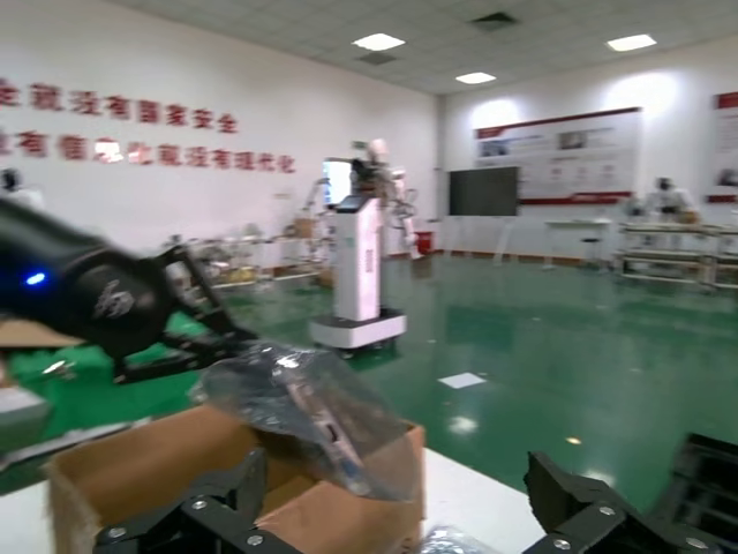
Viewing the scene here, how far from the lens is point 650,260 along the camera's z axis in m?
6.01

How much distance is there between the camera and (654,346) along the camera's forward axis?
3.70m

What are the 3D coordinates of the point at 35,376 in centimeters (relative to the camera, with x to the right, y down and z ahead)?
(-85.5, 24.6, 113.5)

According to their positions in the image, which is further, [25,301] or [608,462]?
[608,462]

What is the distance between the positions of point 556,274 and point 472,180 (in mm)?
2174

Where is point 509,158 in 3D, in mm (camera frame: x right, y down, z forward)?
(2373, -2088, 7769)

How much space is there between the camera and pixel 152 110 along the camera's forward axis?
5342 millimetres

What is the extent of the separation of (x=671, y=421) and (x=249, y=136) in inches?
222.19

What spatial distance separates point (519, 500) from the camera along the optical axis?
621 mm

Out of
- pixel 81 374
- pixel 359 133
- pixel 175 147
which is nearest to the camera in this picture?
pixel 81 374

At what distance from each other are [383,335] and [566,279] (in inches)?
166.23

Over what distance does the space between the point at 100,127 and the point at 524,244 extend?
20.775 feet

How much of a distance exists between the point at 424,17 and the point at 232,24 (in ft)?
7.91

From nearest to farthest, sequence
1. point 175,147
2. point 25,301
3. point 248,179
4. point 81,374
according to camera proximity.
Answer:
point 25,301, point 81,374, point 175,147, point 248,179

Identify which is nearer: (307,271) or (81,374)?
(81,374)

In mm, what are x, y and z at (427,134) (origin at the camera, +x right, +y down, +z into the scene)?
(1040, -2708, 8412)

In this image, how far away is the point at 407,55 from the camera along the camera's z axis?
21.669 ft

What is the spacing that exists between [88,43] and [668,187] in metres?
7.19

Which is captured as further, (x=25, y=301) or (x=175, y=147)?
(x=175, y=147)

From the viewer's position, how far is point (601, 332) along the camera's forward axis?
13.486 ft

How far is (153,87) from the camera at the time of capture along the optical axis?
5.34 m

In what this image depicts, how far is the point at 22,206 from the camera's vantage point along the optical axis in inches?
11.95

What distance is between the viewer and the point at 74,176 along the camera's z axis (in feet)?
16.11
